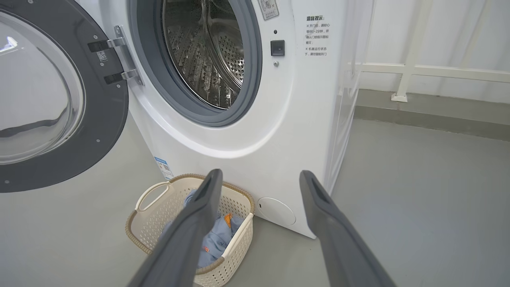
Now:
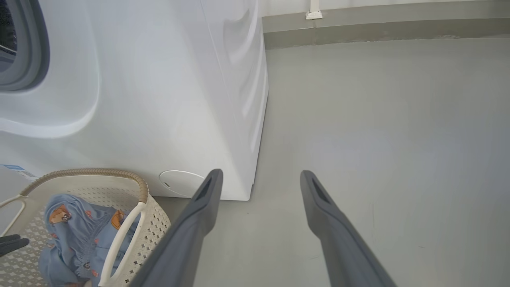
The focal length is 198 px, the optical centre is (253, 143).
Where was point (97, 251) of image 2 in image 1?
[211, 235]
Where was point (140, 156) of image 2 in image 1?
[257, 182]
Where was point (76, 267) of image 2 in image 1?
[193, 241]
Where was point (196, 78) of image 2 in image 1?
[324, 155]
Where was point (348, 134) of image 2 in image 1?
[412, 214]
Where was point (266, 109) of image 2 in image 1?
[340, 170]
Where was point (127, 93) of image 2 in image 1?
[277, 149]
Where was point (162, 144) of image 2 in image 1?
[278, 181]
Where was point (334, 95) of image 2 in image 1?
[406, 175]
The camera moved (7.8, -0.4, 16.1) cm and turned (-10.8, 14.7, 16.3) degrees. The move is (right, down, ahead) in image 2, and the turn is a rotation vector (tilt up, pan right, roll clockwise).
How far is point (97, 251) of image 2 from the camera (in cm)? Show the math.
In image 1: (211, 235)
Lens distortion: too large to triangulate
Depth ≈ 28.6 cm
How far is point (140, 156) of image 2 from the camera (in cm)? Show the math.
In image 1: (257, 182)
Lens distortion: small
Corrected for the turn = (257, 182) rotated by (10.8, -14.7, -16.3) degrees = (212, 149)
Shift in x = 212 - 140 = 72 px
Pixels from centre = 212 - 253 = -41 px
Depth = (focal length · move right - pixels from centre · move ahead) / shift = (198 · 7.8 - (-41) · 16.1) / 72 = (1544.4 - (-660.1)) / 72 = 2204.5 / 72 = 30.6 cm
